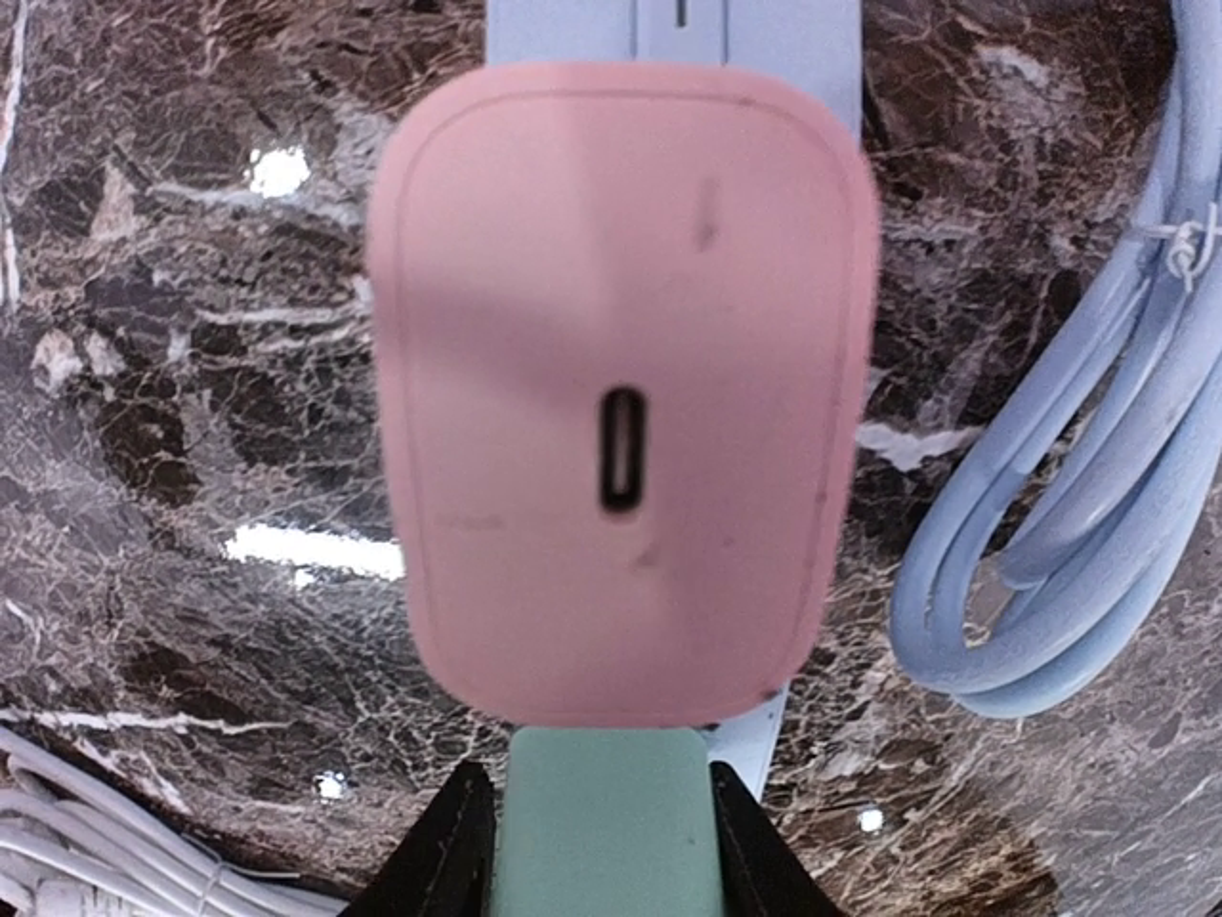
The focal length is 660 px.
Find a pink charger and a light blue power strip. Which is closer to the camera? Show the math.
Pink charger: pixel (625, 253), depth ≈ 3.2 cm
Light blue power strip: pixel (804, 42), depth ≈ 6.2 cm
Depths: 3.2 < 6.2
Closer: pink charger
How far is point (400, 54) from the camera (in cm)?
8.5
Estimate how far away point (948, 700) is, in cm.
13.6
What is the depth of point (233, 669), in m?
0.132
